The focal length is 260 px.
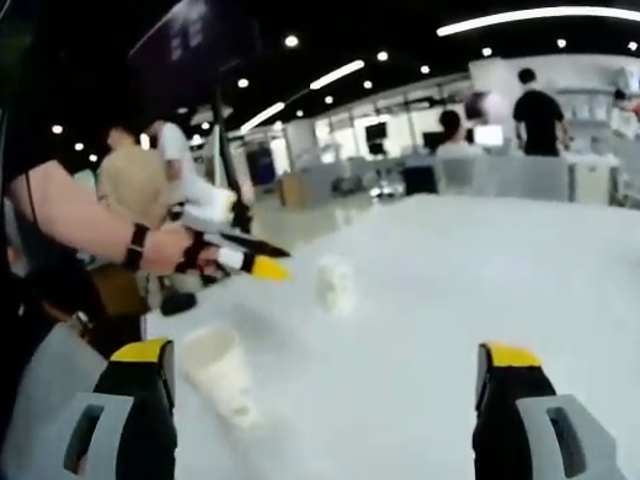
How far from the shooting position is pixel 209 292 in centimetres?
60.9

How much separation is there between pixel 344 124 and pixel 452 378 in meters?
5.54

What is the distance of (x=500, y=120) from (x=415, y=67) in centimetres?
264.5

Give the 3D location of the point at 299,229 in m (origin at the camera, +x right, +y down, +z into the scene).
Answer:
(-0.321, -0.165, 4.139)

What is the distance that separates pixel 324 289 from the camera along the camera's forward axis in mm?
448

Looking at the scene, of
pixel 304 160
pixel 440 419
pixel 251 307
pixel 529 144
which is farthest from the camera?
pixel 304 160

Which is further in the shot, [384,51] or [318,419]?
[384,51]

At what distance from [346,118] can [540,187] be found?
16.303 ft

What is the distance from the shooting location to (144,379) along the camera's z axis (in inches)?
2.68

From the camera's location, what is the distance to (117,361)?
0.239 ft

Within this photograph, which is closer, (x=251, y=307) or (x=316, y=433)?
(x=316, y=433)

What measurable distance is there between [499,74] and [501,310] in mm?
5068

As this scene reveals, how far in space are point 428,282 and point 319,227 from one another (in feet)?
11.80

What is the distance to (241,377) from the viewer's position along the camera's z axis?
222 mm

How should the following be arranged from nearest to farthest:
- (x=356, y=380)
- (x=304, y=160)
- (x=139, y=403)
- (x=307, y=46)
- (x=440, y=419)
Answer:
1. (x=139, y=403)
2. (x=440, y=419)
3. (x=356, y=380)
4. (x=307, y=46)
5. (x=304, y=160)

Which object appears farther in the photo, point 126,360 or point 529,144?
point 529,144

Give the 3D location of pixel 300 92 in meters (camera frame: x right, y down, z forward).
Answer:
(-0.406, -3.042, 4.798)

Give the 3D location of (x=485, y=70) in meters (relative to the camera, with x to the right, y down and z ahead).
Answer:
(3.039, -3.084, 3.318)

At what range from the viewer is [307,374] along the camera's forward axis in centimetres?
30.6

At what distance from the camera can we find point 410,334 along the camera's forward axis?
0.34m

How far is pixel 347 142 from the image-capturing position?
524.2 cm

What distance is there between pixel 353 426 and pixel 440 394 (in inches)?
3.87

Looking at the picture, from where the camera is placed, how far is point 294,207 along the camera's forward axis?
5.51m
